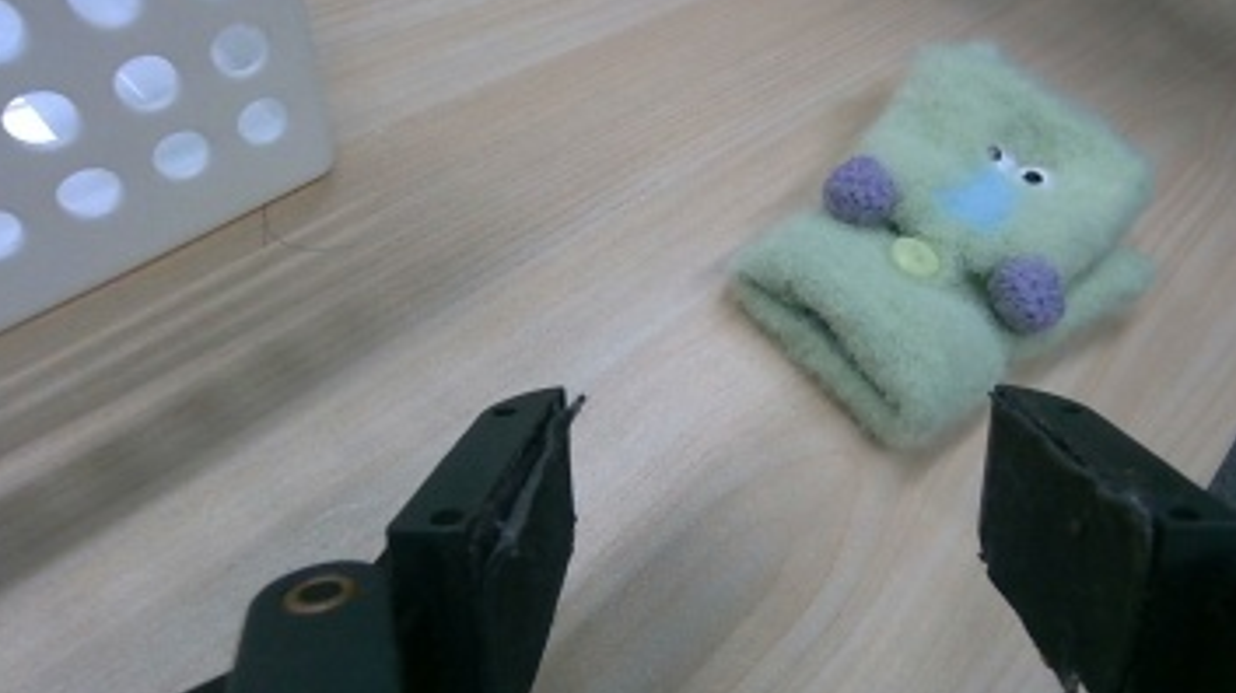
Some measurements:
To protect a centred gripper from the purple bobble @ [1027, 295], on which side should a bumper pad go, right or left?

right

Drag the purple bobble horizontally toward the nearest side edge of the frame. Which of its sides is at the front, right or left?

right

